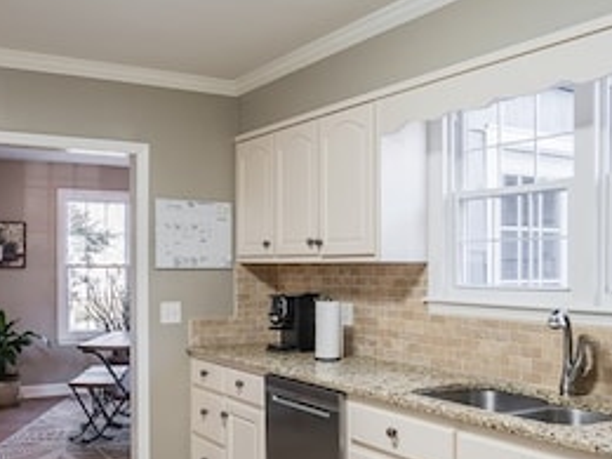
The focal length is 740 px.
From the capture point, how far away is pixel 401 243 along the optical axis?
342cm

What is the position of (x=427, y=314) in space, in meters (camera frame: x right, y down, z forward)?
(0.55, 0.40, 3.46)

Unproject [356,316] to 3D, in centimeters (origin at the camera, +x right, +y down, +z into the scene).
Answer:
(26, 47, 391)

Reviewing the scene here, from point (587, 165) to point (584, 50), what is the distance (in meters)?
0.49

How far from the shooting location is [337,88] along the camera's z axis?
3.75m

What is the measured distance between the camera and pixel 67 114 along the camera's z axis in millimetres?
4011

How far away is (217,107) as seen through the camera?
4.51 metres

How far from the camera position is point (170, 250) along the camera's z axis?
423cm

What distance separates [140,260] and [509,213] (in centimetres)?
203

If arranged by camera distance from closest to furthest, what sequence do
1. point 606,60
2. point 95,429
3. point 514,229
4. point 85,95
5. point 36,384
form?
point 606,60, point 514,229, point 85,95, point 95,429, point 36,384

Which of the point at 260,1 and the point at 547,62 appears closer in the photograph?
the point at 547,62

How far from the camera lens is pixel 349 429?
2954 mm

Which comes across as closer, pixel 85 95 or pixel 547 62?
pixel 547 62

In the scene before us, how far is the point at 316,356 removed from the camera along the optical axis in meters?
3.78

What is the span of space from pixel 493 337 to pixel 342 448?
78 centimetres

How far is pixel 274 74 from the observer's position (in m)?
4.21

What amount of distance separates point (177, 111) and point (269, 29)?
3.19 ft

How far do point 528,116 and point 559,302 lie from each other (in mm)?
809

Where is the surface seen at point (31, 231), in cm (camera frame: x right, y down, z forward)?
(-293, 3, 763)

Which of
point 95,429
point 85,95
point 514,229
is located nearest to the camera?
point 514,229

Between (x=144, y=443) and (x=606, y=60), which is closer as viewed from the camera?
(x=606, y=60)

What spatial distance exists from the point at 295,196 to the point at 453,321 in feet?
3.58

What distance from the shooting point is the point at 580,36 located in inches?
101
